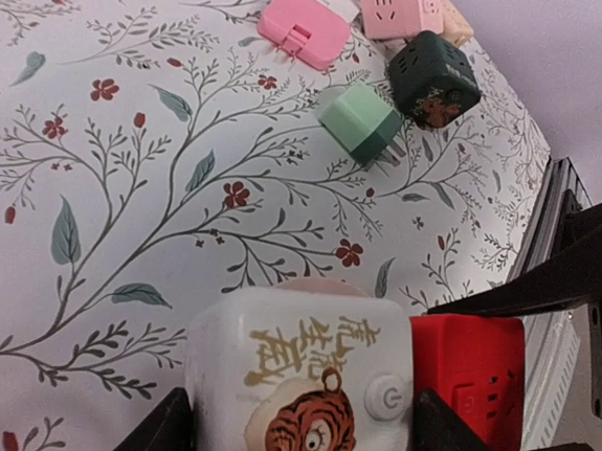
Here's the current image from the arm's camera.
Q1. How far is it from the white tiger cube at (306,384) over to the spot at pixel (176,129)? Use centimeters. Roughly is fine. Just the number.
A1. 15

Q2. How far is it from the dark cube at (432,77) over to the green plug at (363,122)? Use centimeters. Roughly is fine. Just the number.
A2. 8

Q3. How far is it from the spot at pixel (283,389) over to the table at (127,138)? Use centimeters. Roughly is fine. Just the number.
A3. 15

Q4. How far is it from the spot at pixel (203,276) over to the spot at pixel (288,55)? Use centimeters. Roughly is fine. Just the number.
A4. 17

